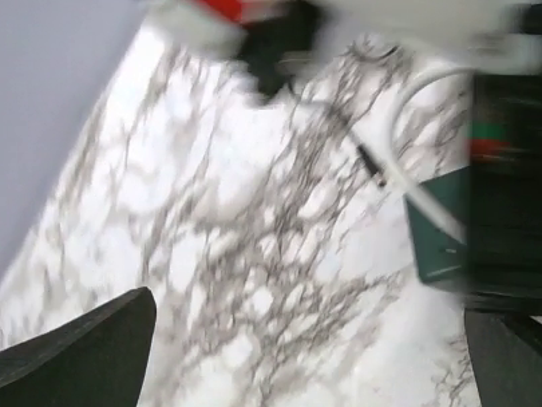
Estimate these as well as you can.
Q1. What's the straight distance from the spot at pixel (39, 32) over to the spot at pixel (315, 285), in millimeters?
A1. 402

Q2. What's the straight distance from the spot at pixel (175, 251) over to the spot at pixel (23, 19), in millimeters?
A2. 284

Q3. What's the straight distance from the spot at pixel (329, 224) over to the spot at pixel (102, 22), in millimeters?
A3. 377

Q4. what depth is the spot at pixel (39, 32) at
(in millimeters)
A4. 573

